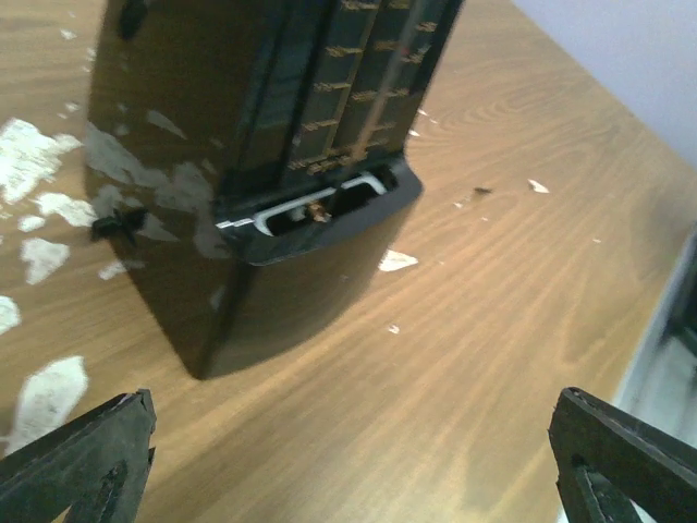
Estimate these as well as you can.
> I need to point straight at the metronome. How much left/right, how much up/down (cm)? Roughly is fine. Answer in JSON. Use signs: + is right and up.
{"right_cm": -1, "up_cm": 7}
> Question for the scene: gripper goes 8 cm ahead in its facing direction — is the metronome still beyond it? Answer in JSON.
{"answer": false}
